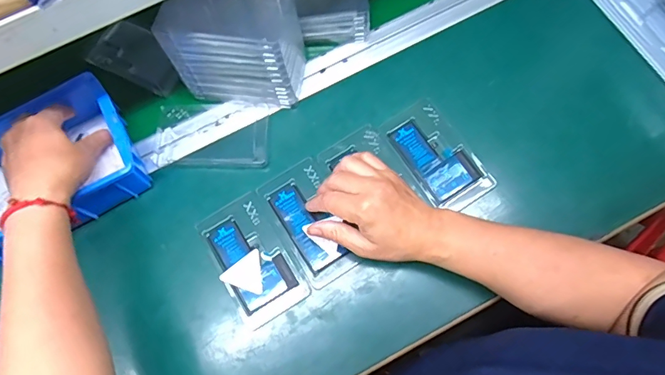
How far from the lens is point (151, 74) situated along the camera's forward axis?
1.719ft

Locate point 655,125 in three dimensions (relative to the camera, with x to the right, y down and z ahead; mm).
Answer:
(372, -72, 497)

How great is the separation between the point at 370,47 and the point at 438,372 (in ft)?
1.235

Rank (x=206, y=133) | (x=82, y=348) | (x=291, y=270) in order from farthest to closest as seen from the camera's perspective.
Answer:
(x=206, y=133) > (x=291, y=270) > (x=82, y=348)

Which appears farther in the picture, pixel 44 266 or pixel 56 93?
pixel 56 93

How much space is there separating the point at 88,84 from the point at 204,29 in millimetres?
145

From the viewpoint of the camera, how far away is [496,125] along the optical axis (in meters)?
0.491

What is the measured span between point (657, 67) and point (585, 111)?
9.2cm

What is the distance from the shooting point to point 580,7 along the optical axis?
532 mm

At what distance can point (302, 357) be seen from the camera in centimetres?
43.1

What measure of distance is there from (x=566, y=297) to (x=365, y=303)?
0.612ft

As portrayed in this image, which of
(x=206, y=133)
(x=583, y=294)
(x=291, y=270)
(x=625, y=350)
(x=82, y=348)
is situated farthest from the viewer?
(x=206, y=133)

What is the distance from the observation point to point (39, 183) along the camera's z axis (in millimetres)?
369

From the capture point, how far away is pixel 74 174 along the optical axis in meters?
0.394

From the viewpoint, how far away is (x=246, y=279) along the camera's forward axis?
44.8 centimetres

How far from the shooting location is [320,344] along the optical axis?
435 mm

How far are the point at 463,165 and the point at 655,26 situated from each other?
26.0 cm

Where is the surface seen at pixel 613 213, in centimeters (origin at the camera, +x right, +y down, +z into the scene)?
(30.2, 2.8, 46.3)

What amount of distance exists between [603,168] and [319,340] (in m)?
0.363

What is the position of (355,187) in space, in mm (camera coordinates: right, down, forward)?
(22, 0, 403)

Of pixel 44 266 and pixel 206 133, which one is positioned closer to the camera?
pixel 44 266

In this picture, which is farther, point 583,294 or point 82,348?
point 583,294

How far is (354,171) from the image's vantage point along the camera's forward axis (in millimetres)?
420
